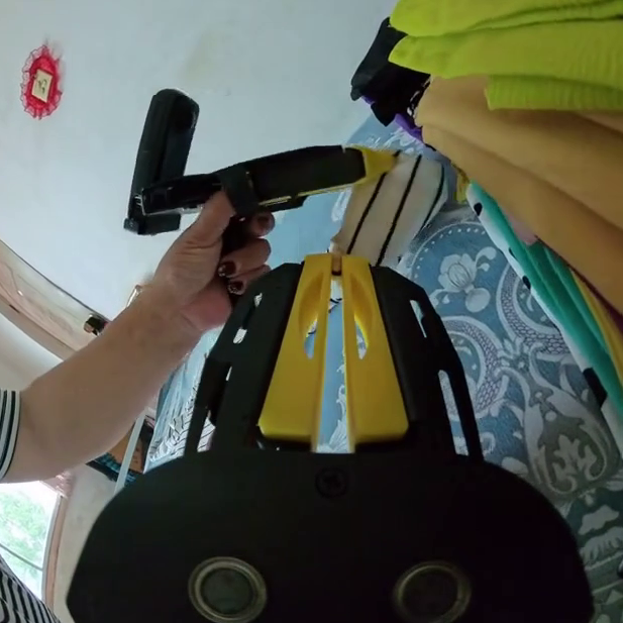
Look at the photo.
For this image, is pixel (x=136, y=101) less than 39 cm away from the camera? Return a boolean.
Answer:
False
